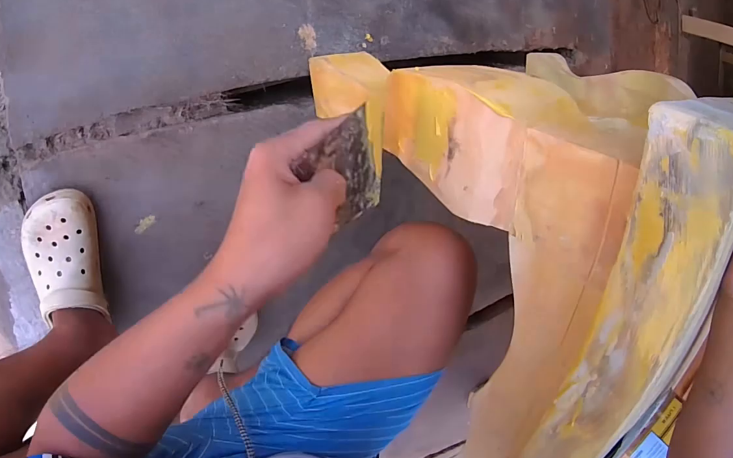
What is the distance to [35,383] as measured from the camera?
260 millimetres

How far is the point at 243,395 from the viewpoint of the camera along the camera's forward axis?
0.40m

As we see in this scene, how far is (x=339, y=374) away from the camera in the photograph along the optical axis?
377 mm

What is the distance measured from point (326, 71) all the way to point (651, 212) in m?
0.39

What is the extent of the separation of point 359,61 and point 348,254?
1.053ft

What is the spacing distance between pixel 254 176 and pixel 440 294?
0.26m

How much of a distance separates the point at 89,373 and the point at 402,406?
31.6 cm

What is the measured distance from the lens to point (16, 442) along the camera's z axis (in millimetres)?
208

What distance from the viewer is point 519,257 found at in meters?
0.27

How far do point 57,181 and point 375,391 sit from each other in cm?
44.6

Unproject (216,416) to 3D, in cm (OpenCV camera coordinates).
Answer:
(-15.7, 21.1, 38.5)

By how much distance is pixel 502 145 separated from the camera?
0.24m

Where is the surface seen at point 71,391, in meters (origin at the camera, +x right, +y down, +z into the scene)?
(-0.186, 0.111, 0.193)

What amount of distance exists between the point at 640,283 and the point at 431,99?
0.604 feet

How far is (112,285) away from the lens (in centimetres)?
47.3

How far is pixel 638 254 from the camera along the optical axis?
0.16 metres

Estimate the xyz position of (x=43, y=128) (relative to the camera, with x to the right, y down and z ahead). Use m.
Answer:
(-0.373, -0.117, 0.344)

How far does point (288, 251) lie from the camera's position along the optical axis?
0.21m
